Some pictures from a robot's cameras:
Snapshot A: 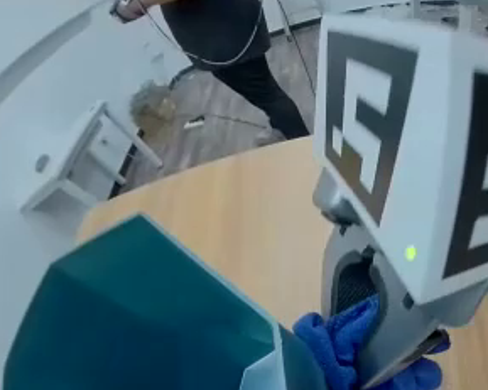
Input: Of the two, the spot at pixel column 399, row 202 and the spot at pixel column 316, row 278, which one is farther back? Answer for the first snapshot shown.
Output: the spot at pixel column 316, row 278
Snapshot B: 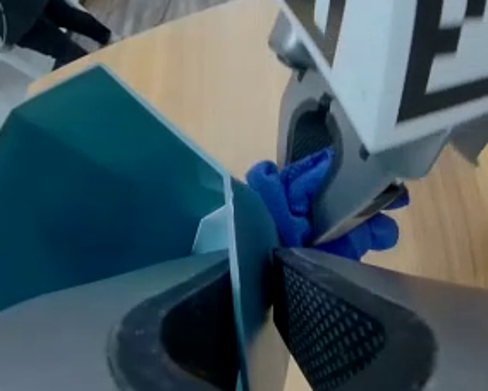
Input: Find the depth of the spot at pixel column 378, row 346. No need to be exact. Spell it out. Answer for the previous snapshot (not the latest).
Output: eleven centimetres
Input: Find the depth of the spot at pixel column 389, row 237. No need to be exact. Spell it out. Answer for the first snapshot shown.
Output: nine centimetres
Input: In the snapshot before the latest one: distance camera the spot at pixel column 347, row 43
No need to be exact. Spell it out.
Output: eleven centimetres
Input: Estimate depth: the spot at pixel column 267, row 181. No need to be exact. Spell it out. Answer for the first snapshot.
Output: fifty-five centimetres
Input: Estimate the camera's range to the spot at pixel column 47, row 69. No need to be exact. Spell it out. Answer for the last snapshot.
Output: one hundred eighty-six centimetres
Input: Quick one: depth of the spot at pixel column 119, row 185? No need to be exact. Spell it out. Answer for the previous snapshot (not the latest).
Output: two hundred sixty-seven centimetres
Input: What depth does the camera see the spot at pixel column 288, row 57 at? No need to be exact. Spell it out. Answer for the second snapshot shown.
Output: eleven centimetres
